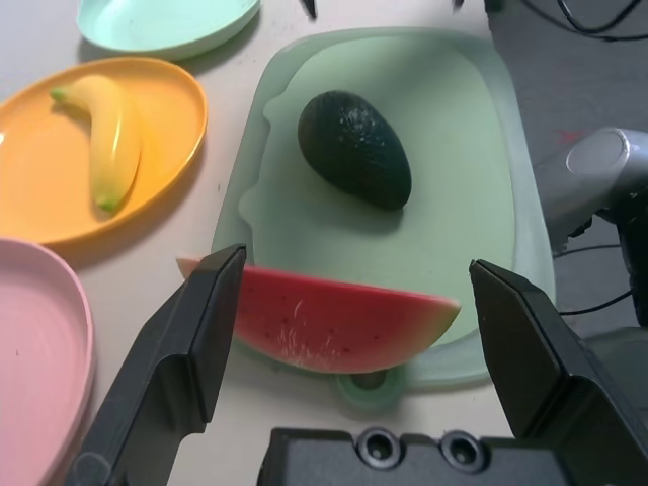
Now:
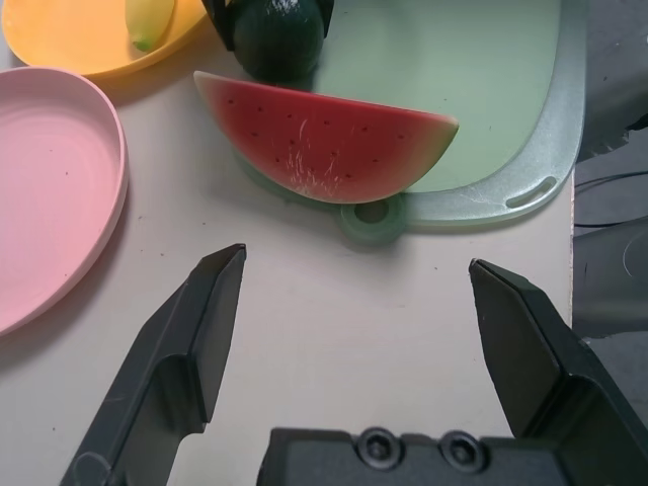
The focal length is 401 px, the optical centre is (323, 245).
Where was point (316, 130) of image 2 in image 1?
[312, 310]
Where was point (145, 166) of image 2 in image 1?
[111, 338]
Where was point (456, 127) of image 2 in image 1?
[458, 308]
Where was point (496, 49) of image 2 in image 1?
[458, 197]
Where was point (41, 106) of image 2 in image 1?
out of view
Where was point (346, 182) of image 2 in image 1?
[345, 355]
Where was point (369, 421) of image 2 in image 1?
out of view
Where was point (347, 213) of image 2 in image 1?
[344, 381]
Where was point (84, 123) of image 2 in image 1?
[40, 292]
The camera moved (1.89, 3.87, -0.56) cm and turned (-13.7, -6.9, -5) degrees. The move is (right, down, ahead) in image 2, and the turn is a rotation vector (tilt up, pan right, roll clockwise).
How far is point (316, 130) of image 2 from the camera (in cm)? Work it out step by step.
In image 1: (312, 310)
Lens distortion: small
Without the rotation = (312, 310) rotated by (13.7, 6.9, 5) degrees = (359, 214)
Disparity in y = 214 - 130 = 84 px
Pixels from centre = 214 - 245 = -31 px
Depth = (focal length * move down - pixels from centre * move ahead) / disparity = (401 * 3.87 - (-31) * (-0.56)) / 84 = (1551.87 - 17.36) / 84 = 1534.51 / 84 = 18.3 cm
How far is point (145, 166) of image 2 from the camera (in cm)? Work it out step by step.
In image 1: (111, 338)
Lens distortion: small
Without the rotation = (111, 338) rotated by (13.7, 6.9, 5) degrees = (170, 223)
Disparity in y = 223 - 166 = 57 px
Pixels from centre = 223 - 245 = -22 px
Depth = (focal length * move down - pixels from centre * move ahead) / disparity = (401 * 3.87 - (-22) * (-0.56)) / 57 = (1551.87 - 12.32) / 57 = 1539.55 / 57 = 27.0 cm
